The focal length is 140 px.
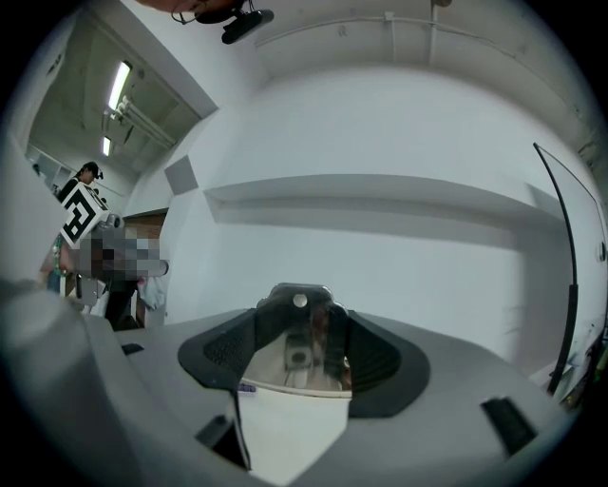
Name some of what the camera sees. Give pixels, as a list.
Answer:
- metal clip (302, 335)

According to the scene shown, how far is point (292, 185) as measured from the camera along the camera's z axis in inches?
22.83

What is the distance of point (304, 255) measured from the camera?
0.59 metres

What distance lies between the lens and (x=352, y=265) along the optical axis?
1.697 feet

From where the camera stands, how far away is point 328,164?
0.48 m

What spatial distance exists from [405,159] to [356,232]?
321 millimetres

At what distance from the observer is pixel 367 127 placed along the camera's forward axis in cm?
48.1

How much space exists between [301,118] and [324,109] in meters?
0.13

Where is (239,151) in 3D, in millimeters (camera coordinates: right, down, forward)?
(-368, -501, 694)

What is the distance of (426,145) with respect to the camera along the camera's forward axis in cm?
38.3

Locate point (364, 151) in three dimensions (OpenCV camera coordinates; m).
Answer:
(0.214, -0.322, 0.450)

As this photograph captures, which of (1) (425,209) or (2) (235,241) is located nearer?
(1) (425,209)

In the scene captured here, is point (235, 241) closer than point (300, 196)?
No

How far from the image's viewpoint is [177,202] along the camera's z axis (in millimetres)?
752

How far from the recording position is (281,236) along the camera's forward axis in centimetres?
64.4

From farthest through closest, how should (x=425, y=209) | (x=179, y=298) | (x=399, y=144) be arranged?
1. (x=179, y=298)
2. (x=425, y=209)
3. (x=399, y=144)

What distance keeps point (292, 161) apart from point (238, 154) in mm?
381

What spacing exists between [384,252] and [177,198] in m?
1.25
